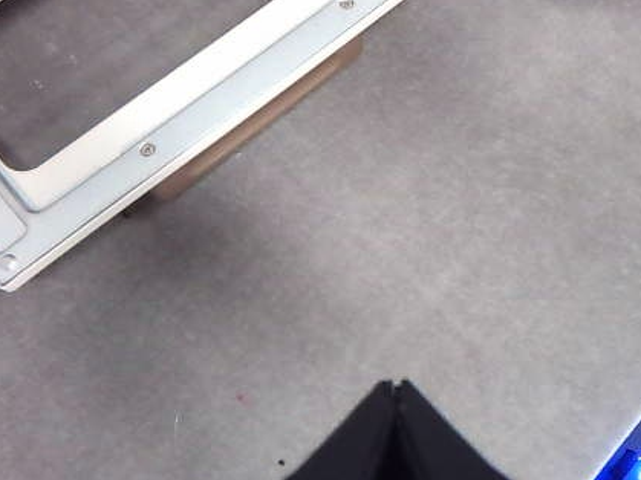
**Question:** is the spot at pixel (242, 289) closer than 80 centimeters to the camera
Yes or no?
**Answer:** Yes

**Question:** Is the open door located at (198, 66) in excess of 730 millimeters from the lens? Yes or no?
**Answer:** No

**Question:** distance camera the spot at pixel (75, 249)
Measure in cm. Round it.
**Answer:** 36 centimeters

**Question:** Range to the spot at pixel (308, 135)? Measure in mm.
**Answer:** 379 millimeters

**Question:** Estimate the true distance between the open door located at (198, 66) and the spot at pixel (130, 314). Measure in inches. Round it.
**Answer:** 5 inches

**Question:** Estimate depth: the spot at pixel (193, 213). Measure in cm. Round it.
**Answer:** 37 centimeters

